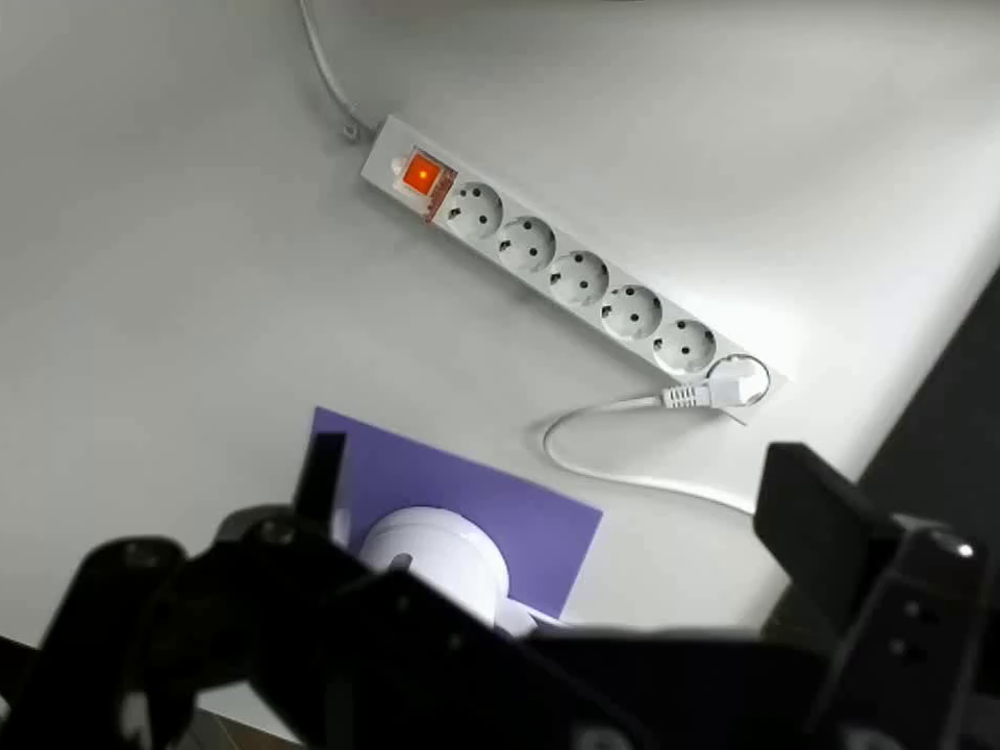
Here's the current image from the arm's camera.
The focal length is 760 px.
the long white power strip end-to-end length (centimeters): 27.8
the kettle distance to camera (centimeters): 62.2
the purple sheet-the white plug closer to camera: white plug
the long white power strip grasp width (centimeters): 4.4
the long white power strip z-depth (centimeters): 52.0
